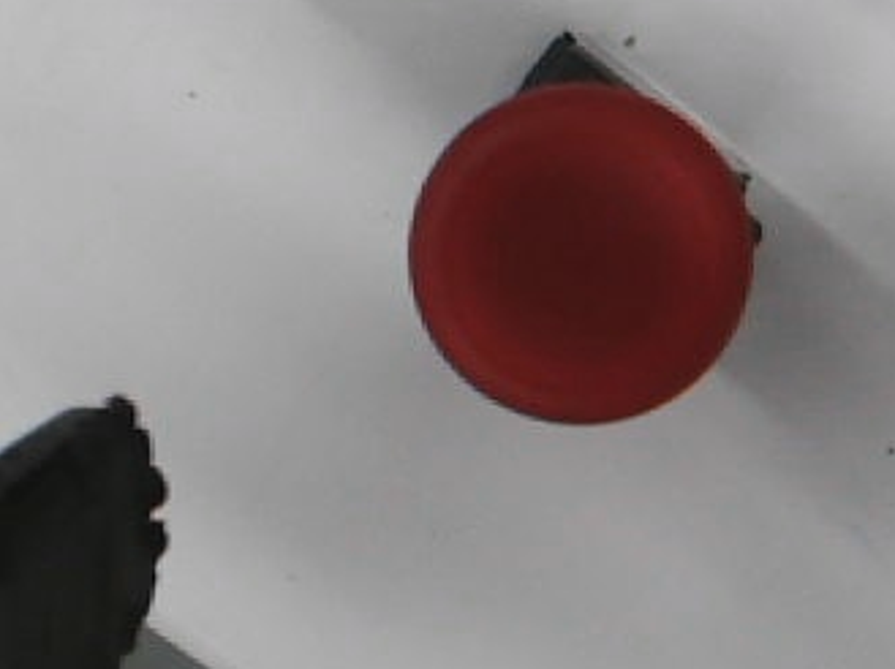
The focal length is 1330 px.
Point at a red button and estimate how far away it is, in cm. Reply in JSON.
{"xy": [580, 254], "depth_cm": 14.6}
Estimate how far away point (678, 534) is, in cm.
22.7
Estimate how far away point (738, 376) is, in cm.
22.3
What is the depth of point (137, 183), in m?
0.222
